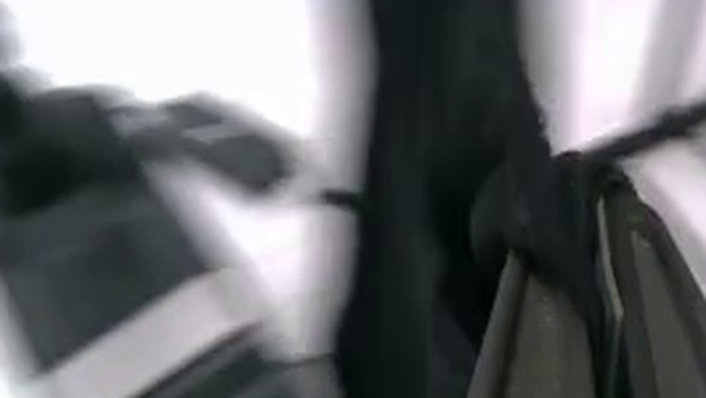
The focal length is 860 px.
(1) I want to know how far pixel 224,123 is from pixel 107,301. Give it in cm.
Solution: Around 72.4 cm, point to point.
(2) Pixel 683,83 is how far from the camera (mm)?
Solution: 1339 mm or so.
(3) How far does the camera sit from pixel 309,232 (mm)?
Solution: Roughly 1240 mm from the viewpoint.
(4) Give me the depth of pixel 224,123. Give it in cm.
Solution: 131.1 cm or so.
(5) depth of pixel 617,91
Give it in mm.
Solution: It's 1343 mm away.
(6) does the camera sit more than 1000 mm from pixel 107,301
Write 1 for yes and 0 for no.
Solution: 0
